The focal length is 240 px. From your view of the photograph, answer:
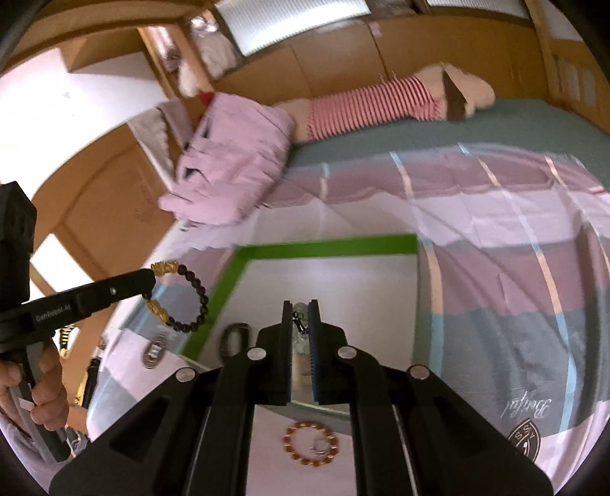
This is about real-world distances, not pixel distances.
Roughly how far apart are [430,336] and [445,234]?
16.1 centimetres

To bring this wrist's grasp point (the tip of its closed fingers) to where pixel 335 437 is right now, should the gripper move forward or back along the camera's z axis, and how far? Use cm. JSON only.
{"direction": "forward", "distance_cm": 5.4}

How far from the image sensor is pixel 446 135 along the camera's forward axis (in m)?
0.550

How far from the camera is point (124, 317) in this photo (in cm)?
47.8

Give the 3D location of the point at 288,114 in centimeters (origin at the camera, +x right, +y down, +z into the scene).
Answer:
(-4.8, -50.2, 78.1)

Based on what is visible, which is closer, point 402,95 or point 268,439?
point 268,439

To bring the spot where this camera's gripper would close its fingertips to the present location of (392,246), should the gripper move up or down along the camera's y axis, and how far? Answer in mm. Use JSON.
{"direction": "up", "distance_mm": 39}

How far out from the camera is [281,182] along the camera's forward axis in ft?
2.246

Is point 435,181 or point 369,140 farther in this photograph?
point 369,140

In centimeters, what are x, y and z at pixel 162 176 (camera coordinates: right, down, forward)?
(-49.4, -25.5, 70.3)

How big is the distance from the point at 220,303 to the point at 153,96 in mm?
2655

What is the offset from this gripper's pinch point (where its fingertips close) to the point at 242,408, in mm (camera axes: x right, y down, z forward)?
(-17, 7, -78)

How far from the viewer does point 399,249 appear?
0.273 m

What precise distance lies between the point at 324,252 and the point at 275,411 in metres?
0.217

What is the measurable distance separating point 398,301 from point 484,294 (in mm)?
113

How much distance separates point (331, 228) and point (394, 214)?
0.119m

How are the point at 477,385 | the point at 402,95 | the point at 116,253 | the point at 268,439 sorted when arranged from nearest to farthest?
the point at 477,385 < the point at 268,439 < the point at 116,253 < the point at 402,95

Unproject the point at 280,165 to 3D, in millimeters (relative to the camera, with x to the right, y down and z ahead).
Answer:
(-66, -259, 701)

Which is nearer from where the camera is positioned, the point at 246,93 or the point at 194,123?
the point at 194,123

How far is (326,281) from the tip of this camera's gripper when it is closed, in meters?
0.219

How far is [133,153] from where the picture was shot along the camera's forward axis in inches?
23.06

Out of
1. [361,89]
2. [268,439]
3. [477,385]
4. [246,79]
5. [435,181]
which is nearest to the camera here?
[477,385]

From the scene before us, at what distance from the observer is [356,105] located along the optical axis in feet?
2.532

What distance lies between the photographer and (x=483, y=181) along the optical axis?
1.157 ft

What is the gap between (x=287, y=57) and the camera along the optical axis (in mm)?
842

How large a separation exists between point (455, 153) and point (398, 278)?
0.391 metres

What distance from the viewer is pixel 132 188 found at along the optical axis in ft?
1.942
